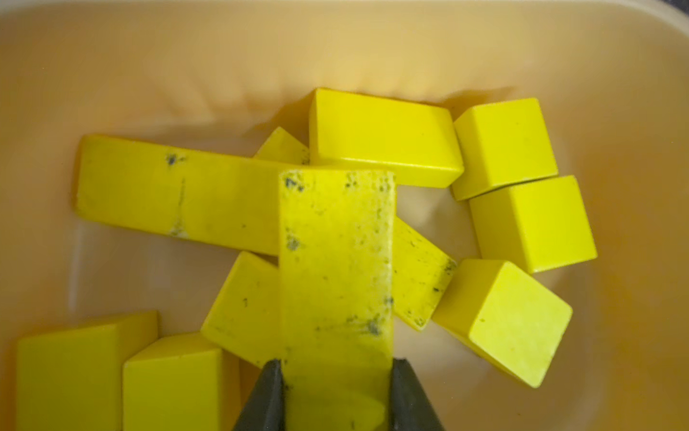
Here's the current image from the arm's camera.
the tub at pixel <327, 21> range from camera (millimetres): 90
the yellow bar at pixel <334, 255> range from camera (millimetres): 80
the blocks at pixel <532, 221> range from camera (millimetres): 120
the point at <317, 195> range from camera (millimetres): 78
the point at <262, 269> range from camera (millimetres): 107
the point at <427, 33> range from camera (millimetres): 99
